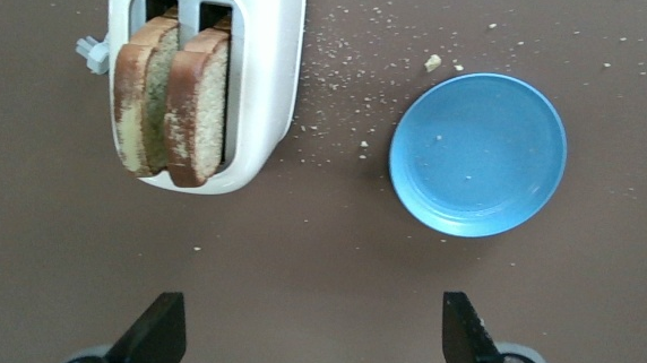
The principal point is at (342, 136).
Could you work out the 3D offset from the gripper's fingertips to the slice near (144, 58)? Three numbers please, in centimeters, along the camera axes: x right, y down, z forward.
-11.6, -11.2, 11.2
